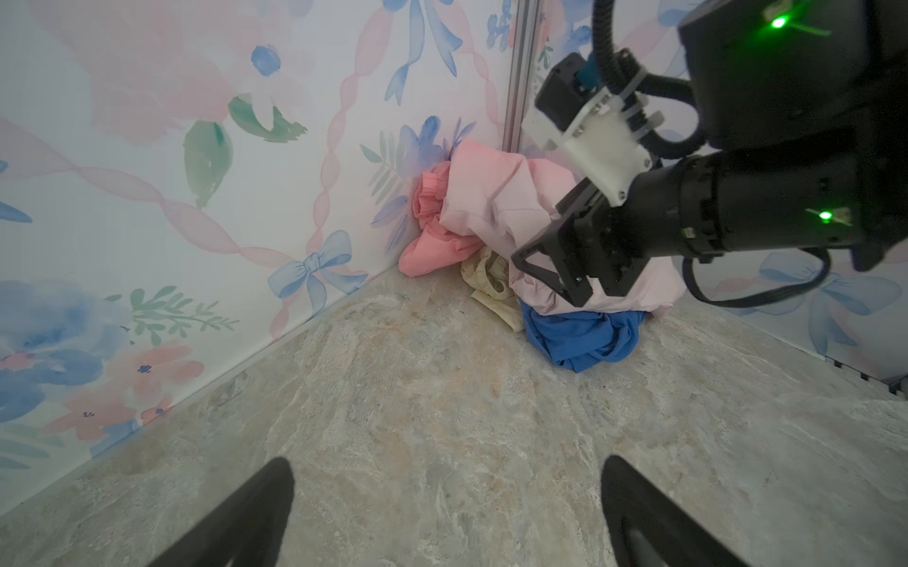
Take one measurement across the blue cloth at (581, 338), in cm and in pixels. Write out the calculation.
Real size ≈ 15.0 cm
Edges: (527, 334), (636, 344)
Size in pixels = sqrt((636 - 527)^2 + (344 - 334)^2) = 109 px
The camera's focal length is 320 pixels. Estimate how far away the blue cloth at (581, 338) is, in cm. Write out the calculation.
Distance from the camera = focal length * real size / size in pixels = 320 * 15.0 / 109 = 44.0 cm
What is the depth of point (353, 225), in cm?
53.7
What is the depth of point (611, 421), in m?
0.412
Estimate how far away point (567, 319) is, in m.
0.466
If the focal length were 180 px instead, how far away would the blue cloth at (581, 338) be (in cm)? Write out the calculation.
Distance from the camera = focal length * real size / size in pixels = 180 * 15.0 / 109 = 24.8 cm
